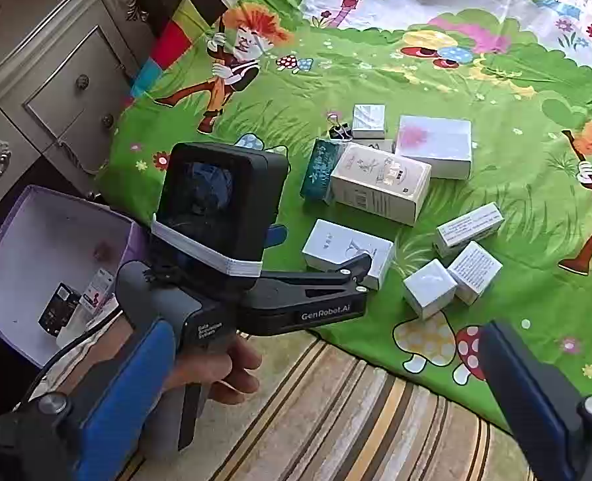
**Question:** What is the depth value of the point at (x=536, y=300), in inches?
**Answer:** 14.4 inches

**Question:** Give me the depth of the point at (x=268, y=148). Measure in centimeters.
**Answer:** 53.0 centimeters

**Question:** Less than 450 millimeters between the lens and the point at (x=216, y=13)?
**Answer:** Nope

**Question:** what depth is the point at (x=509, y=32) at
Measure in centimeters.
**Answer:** 53.7 centimeters

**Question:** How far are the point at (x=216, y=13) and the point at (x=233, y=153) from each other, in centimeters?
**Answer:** 50.6 centimeters

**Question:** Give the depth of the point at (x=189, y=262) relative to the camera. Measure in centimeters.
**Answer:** 23.1 centimeters

